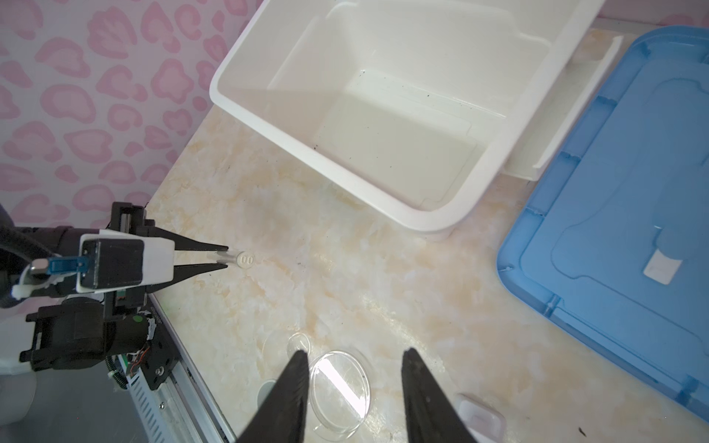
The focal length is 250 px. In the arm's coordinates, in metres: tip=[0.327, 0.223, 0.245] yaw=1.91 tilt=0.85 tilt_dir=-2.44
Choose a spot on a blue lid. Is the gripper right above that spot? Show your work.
Blue lid: at (604, 254)
Going straight down, the gripper lands at: (421, 325)
Gap right in the image ≈ 0.189 m
Gap up in the image ≈ 0.067 m
Image right, in the arm's axes = (cos(yaw), sin(yaw)) = (cos(1.91), sin(1.91)) = (-0.333, 0.943)
Image up, in the arm's axes = (-sin(yaw), cos(yaw)) = (-0.943, -0.333)
Move = gap right * image right + gap up * image up = 0.189 * (-0.333, 0.943) + 0.067 * (-0.943, -0.333) = (-0.126, 0.156) m
Target = tip + move = (0.327, 0.223) + (-0.126, 0.156) = (0.201, 0.379) m
Distance to move = sqrt((-0.126)^2 + 0.156^2) = 0.201 m
Lined up (within 0.02 m)? 0.201 >= 0.02, so no
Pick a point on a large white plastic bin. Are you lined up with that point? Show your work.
Large white plastic bin: at (397, 91)
Going straight down, the gripper lands at: (421, 325)
Gap right in the image ≈ -0.008 m
Gap up in the image ≈ 0.329 m
Image right, in the arm's axes = (cos(yaw), sin(yaw)) = (cos(1.91), sin(1.91)) = (-0.333, 0.943)
Image up, in the arm's axes = (-sin(yaw), cos(yaw)) = (-0.943, -0.333)
Move = gap right * image right + gap up * image up = -0.008 * (-0.333, 0.943) + 0.329 * (-0.943, -0.333) = (-0.308, -0.117) m
Target = tip + move = (0.327, 0.223) + (-0.308, -0.117) = (0.019, 0.106) m
Distance to move = sqrt((-0.308)^2 + (-0.117)^2) = 0.329 m
Lined up (within 0.02 m)? 0.329 >= 0.02, so no
